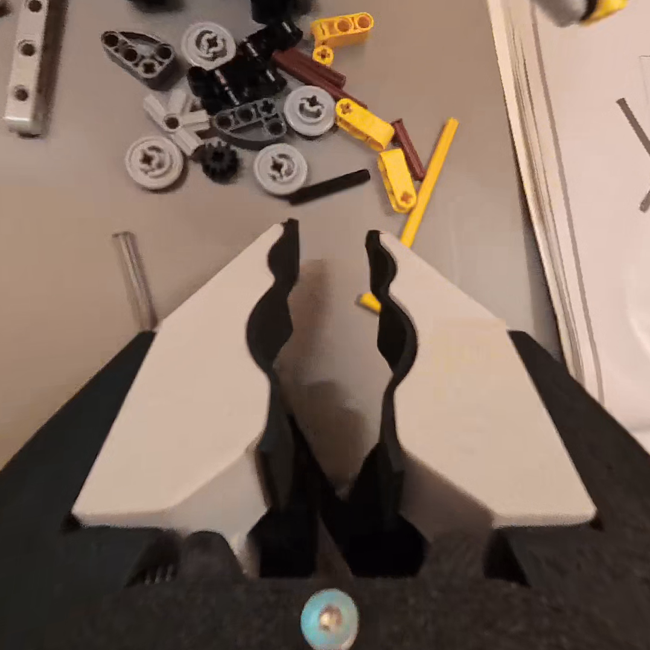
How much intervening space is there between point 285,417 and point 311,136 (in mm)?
102

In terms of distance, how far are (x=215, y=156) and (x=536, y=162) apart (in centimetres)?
12.1

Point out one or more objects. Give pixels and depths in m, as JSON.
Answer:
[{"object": "grey beam", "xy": [35, 14], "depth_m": 0.159}, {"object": "loose black axle", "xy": [326, 186], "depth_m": 0.173}, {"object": "grey rod", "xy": [133, 277], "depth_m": 0.163}, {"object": "long yellow axle", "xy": [431, 183], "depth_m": 0.177}]

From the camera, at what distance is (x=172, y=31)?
172 millimetres

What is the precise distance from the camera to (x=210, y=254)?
6.71 inches

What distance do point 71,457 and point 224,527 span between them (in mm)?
25

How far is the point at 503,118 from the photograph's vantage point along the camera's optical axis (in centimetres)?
18.6

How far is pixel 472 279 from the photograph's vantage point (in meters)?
0.181

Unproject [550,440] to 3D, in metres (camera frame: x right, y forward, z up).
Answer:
(0.034, 0.074, -0.017)

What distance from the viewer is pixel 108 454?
2.91 inches

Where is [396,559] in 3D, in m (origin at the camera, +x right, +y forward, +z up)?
(0.024, 0.169, -0.077)

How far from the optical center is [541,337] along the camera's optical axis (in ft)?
0.602

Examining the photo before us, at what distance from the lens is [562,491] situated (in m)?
0.067

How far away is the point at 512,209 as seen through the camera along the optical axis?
185 mm
